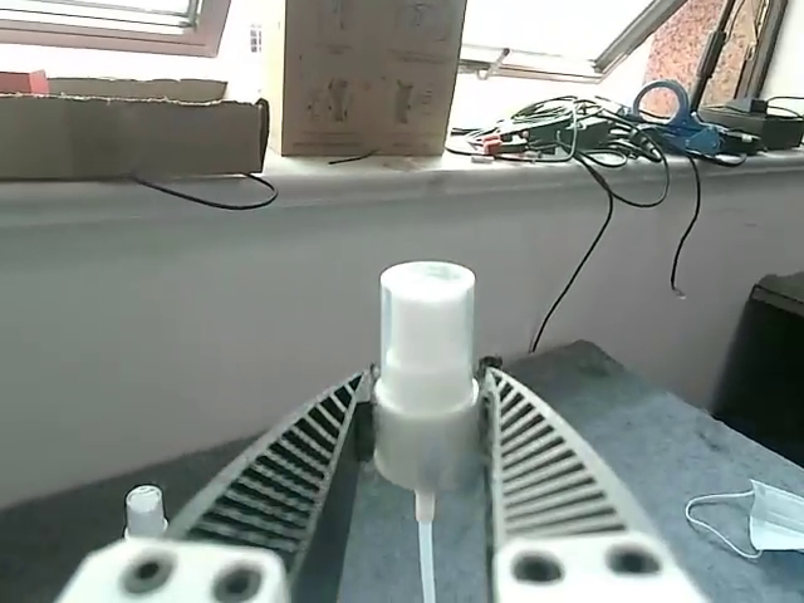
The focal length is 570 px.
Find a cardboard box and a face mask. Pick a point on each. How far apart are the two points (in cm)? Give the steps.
Cardboard box: at (361, 72), depth ≈ 52.0 cm
Face mask: at (776, 511), depth ≈ 51.4 cm
Offset across the image ≈ 55.1 cm
Depth offset = 52.0 - 51.4 = 0.6 cm
Distance = sqrt(offset across the image^2 + depth offset^2) = sqrt(55.1^2 + 0.6^2) = 55.1 cm
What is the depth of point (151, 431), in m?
0.507
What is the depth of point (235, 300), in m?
0.505
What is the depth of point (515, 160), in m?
0.636
